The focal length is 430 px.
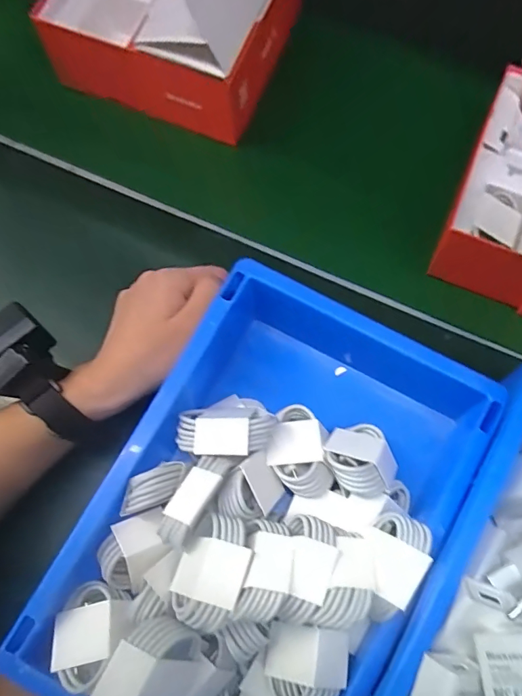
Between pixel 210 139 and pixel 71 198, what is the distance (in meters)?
0.143

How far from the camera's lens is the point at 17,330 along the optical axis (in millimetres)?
315

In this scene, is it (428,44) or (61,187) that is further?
(428,44)

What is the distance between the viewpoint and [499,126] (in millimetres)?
437

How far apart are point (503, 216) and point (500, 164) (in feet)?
0.166

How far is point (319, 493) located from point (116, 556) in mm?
142

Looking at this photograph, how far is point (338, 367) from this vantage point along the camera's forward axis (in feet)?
1.145

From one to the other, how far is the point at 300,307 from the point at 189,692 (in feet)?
0.881

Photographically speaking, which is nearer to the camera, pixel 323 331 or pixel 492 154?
pixel 323 331

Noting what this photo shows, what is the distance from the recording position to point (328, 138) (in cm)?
58.9

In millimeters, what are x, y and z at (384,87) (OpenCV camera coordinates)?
(140, -263, 565)

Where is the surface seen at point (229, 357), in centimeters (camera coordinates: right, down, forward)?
(-2.3, 1.5, 34.3)

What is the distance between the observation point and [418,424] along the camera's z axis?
33.1 cm

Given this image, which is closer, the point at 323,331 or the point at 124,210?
the point at 323,331

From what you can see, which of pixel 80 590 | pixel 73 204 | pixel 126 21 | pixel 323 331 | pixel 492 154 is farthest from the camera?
pixel 126 21

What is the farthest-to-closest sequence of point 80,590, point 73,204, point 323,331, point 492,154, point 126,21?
point 126,21 → point 73,204 → point 492,154 → point 323,331 → point 80,590

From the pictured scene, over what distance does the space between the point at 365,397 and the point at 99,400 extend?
7.91 inches

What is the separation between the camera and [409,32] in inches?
21.21

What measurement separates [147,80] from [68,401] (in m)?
0.314

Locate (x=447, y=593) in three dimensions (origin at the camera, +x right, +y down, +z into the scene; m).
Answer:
(0.104, 0.137, 0.202)

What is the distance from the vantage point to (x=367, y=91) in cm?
56.4

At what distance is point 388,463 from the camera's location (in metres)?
0.287

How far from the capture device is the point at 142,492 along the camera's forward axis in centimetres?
26.5
